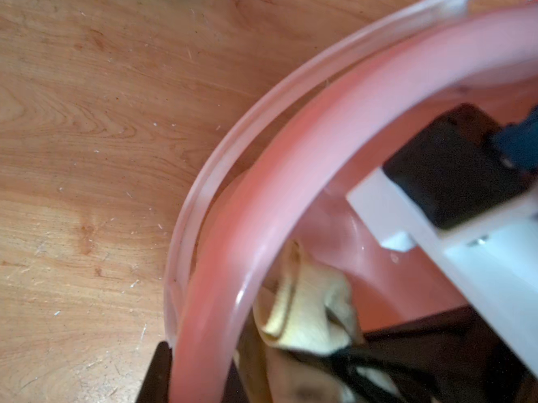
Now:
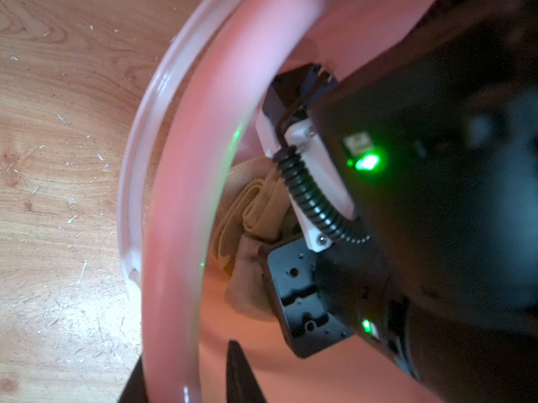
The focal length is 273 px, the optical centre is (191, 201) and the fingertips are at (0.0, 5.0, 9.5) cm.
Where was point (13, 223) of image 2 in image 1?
[84, 288]
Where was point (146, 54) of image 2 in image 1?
[198, 140]
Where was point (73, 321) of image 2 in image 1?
[131, 391]
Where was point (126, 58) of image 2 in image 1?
[181, 145]
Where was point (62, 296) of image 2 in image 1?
[122, 363]
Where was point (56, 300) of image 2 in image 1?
[116, 367]
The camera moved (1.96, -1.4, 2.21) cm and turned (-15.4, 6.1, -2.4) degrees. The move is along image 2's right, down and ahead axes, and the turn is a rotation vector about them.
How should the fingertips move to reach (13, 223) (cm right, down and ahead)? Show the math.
In image 1: (84, 288)
Lens distortion: small
With the camera's turn undone = (84, 288) rotated by (15.4, -6.1, 2.4) degrees = (53, 209)
Parallax in x = 53 − 13 = 40 px
Pixels from centre = 53 − 191 = -138 px
Depth = (focal length × move right − pixels from centre × move ahead) / parallax = (273 × 1.96 − (-138) × 2.21) / 40 = (535.08 − (-304.98)) / 40 = 840.06 / 40 = 21.0 cm
Right of the camera = (x − centre x) × depth / focal length = (13 − 191) × 21.0 / 273 = -13.7 cm
Down from the camera = (y − centre y) × depth / focal length = (223 − 201) × 21.0 / 273 = 1.7 cm
From the fingertips = (right, down, depth) − fingertips = (-13.7, 1.7, 21.0) − (0.0, 5.0, 9.5) = (-13.7, -3.3, 11.5) cm
Between the fingers? no
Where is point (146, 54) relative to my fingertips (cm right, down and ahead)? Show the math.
In image 1: (198, 140)
Lens distortion: small
With the camera's turn undone = (198, 140) rotated by (15.4, -6.1, 2.4) degrees = (172, 55)
Parallax in x = 172 − 146 = 26 px
Pixels from centre = 172 − 191 = -19 px
Depth = (focal length × move right − pixels from centre × move ahead) / parallax = (273 × 1.96 − (-19) × 2.21) / 26 = (535.08 − (-41.99)) / 26 = 577.07 / 26 = 22.2 cm
Right of the camera ≈ -3.6 cm
Down from the camera ≈ -11.2 cm
From the fingertips = (right, down, depth) − fingertips = (-3.6, -11.2, 22.2) − (0.0, 5.0, 9.5) = (-3.6, -16.2, 12.7) cm
Between the fingers? no
